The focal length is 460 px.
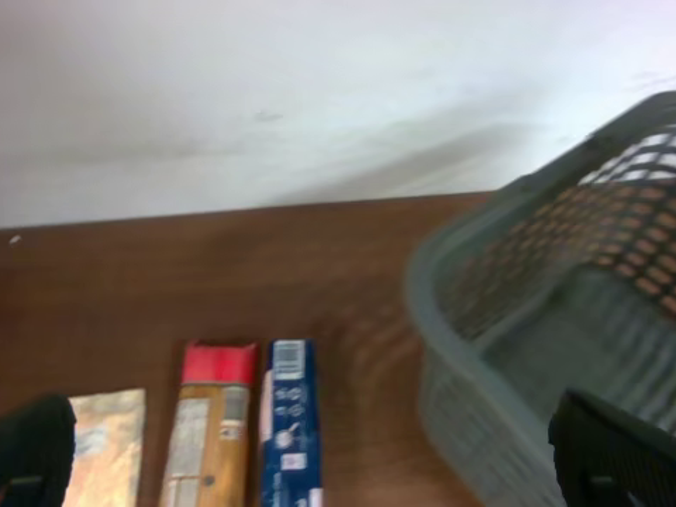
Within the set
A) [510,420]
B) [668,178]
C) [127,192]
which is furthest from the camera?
[127,192]

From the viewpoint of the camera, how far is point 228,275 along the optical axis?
2.177 feet

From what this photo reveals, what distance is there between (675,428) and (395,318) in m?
0.34

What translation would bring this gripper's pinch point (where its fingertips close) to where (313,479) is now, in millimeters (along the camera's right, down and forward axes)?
(-21, 182, 338)

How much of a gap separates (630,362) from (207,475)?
51.0 centimetres

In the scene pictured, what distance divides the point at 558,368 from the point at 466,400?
279mm

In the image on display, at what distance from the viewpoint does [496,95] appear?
2.055 ft

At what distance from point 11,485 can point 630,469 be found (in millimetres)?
89

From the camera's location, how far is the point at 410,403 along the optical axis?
0.55m

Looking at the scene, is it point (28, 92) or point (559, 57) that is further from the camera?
point (559, 57)

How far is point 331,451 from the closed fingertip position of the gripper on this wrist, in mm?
460

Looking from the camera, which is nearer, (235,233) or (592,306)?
(592,306)

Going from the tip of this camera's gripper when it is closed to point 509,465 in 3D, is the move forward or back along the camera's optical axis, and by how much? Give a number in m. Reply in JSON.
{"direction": "forward", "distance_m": 0.253}

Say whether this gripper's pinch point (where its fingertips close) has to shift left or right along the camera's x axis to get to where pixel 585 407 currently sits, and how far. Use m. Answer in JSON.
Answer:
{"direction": "right", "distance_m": 0.045}

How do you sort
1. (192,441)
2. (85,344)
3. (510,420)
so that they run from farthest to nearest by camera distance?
1. (85,344)
2. (192,441)
3. (510,420)

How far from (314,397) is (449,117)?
0.42 metres

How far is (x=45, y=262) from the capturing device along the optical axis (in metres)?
0.67

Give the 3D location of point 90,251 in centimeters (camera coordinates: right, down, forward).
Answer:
(-37.7, -0.3, 68.7)

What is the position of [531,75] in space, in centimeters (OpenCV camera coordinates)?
(25.7, -23.6, 60.8)

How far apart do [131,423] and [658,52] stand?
0.81 metres

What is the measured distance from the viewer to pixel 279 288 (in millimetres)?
650

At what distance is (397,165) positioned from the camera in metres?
0.71

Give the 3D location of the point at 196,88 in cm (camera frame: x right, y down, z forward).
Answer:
(-17.8, -20.8, 57.1)

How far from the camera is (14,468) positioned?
0.07 meters

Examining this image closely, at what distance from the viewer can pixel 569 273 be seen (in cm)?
62.8

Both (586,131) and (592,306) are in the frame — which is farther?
(586,131)

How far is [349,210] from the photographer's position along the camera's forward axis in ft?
2.44
